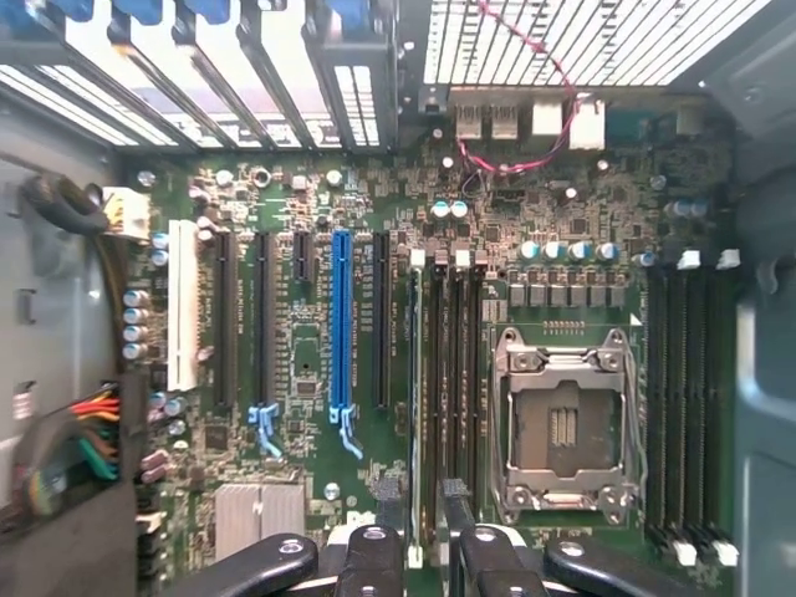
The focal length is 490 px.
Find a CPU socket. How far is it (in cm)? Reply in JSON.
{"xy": [565, 425], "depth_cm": 25.8}
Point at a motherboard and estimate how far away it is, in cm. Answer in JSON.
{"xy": [361, 332], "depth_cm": 26.2}
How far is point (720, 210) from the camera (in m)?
0.26
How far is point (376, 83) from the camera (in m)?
0.18
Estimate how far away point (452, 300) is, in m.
0.26
